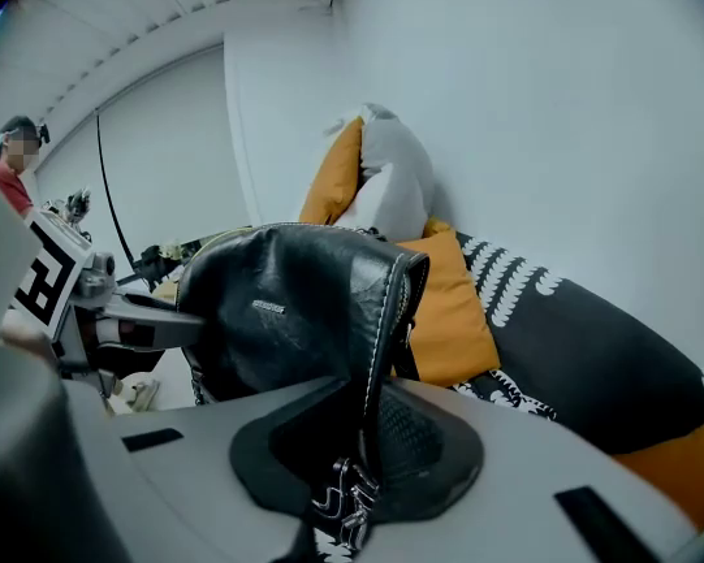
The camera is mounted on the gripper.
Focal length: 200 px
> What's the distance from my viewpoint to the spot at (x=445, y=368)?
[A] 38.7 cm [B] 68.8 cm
A
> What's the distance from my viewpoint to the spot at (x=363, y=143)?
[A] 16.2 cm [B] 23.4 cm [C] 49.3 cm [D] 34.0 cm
C
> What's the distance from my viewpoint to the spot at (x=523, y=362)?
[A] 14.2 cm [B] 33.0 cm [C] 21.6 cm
B
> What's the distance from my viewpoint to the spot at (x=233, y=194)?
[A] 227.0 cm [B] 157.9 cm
B
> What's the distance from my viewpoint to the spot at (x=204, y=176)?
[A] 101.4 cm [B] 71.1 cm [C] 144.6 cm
C
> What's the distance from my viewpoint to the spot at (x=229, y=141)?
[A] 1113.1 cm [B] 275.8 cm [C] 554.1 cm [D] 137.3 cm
D
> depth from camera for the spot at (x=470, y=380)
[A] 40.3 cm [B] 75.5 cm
A
